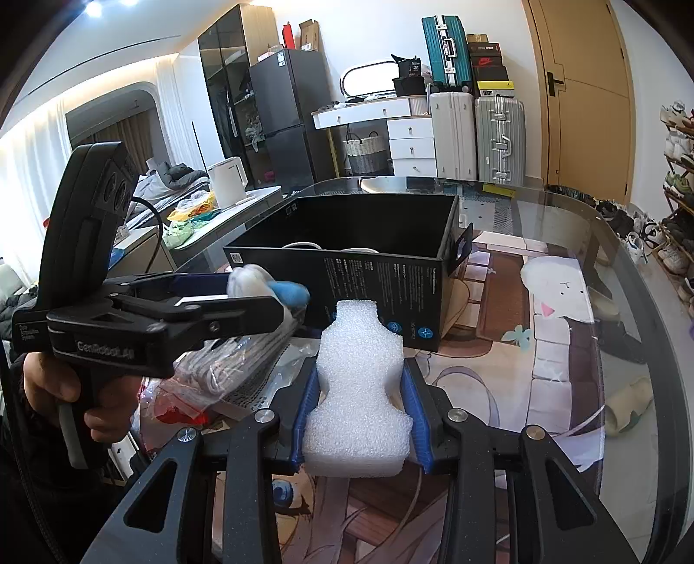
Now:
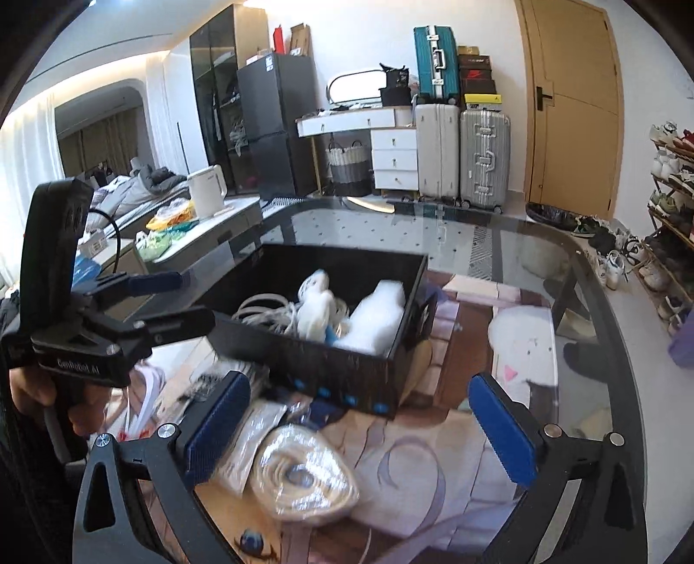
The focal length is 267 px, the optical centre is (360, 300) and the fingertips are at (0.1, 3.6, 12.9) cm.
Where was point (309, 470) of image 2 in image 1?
[355, 400]
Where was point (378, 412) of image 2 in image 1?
[422, 339]
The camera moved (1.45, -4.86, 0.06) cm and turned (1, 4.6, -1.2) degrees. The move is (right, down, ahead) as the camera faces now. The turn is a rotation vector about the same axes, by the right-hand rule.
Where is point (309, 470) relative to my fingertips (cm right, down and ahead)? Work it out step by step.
Same point in image 1: (355, 400)
Lens distortion: too large to triangulate
Depth ≈ 13.8 cm
Right of the camera ≈ -3.1 cm
Down from the camera ≈ 10.4 cm
Offset = (right, down, depth) - fingertips = (-3.1, 10.4, 13.8) - (0.1, 3.6, 12.9) = (-3.2, 6.8, 0.9) cm
Would closing now pinch that exact spot? no
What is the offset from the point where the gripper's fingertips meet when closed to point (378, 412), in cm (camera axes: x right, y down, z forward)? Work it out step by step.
Same point in image 1: (422, 339)
Lens distortion: too large to triangulate
Depth ≈ 17.9 cm
Right of the camera ≈ 1.3 cm
Down from the camera ≈ 8.0 cm
Offset = (right, down, depth) - fingertips = (1.3, 8.0, 17.9) - (0.1, 3.6, 12.9) = (1.2, 4.4, 5.0) cm
Would closing now pinch that exact spot? no
